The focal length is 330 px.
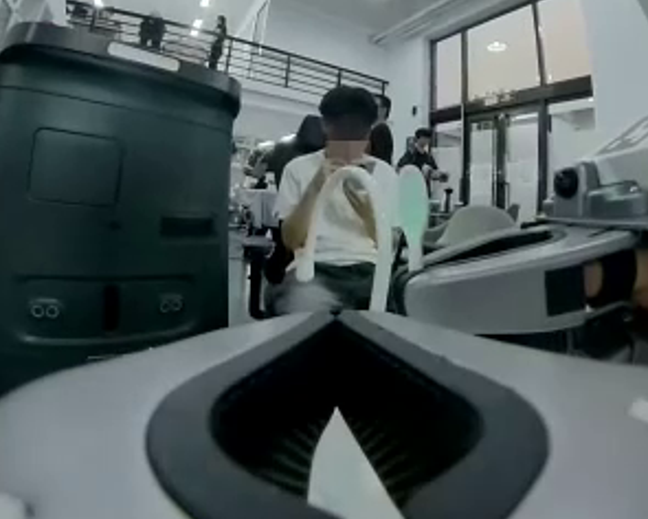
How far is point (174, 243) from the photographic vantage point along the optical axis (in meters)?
0.647

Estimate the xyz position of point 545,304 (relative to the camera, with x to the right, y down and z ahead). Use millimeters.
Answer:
(88, 23, 123)

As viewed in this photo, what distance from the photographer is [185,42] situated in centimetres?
461.9

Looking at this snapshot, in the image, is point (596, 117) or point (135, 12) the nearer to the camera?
point (596, 117)

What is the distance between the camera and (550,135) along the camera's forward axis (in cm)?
414.1

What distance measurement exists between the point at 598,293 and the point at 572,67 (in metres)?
5.481

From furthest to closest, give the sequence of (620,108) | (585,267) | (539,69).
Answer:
(539,69) > (620,108) > (585,267)

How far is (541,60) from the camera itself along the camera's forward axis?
3857mm

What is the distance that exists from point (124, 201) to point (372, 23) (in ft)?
23.475

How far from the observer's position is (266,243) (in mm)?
1015

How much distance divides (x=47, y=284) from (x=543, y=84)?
575.8cm

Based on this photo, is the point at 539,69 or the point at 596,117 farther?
the point at 539,69

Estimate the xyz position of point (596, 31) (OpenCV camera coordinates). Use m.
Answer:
(3.569, -2.642, 2.793)

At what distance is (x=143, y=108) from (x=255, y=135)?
17.563 feet

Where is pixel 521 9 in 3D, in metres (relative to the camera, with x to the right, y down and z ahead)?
(3.301, -3.845, 3.828)

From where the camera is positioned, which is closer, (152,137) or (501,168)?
(152,137)

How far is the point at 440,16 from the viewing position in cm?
480.5

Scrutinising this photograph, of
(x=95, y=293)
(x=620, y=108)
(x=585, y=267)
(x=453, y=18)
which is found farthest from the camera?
(x=453, y=18)

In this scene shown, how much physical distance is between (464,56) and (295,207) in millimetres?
5896

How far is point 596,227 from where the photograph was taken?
0.456 feet

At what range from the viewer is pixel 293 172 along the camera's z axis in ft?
3.936

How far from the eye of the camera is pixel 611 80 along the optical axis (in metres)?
2.851

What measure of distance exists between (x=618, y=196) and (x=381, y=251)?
8.81 inches
